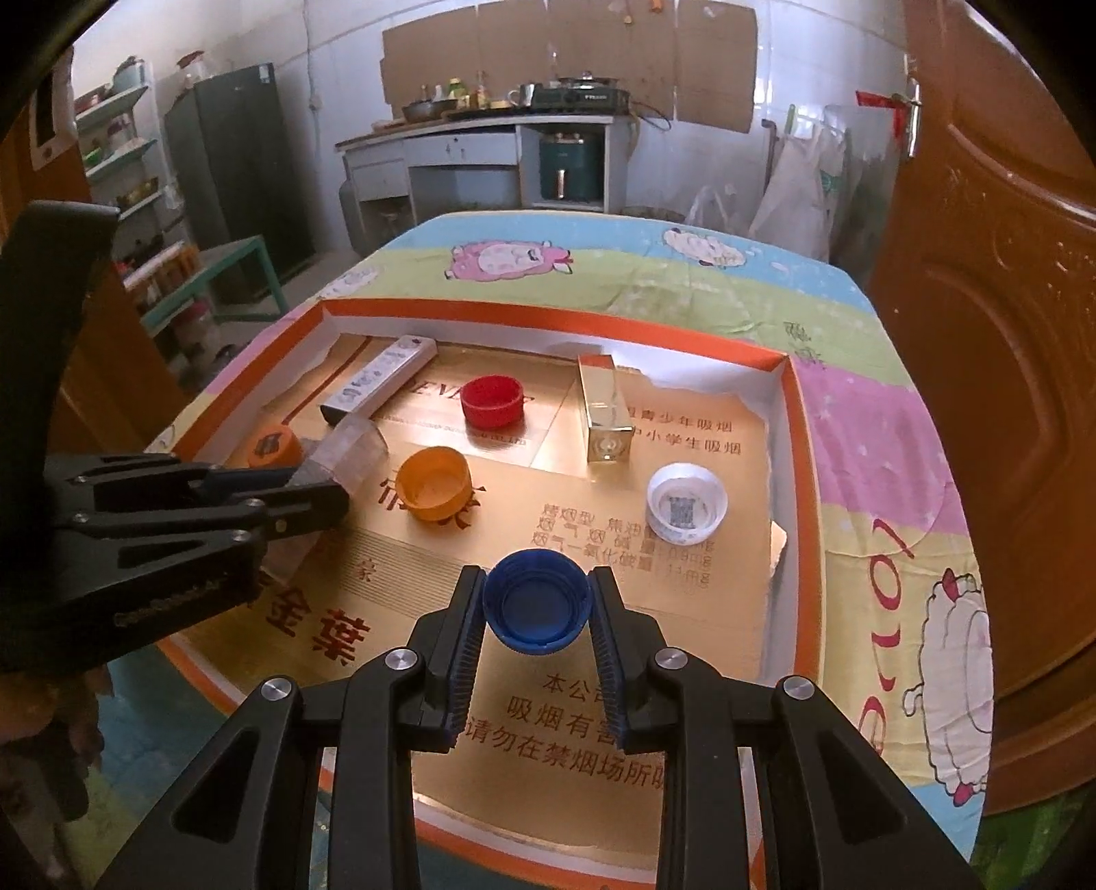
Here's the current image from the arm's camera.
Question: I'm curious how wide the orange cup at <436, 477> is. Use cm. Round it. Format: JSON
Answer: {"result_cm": 3}

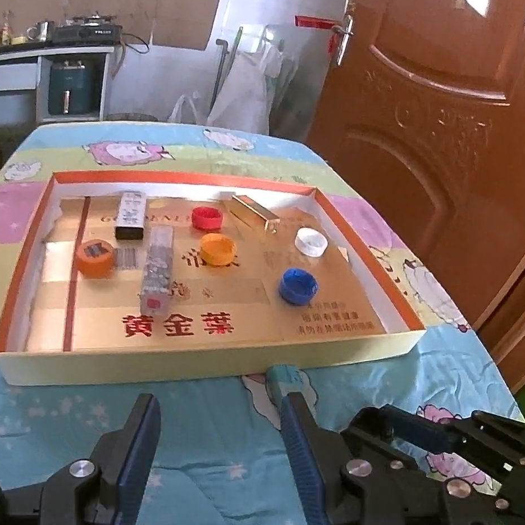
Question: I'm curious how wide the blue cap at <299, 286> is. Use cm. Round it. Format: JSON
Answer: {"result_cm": 3}

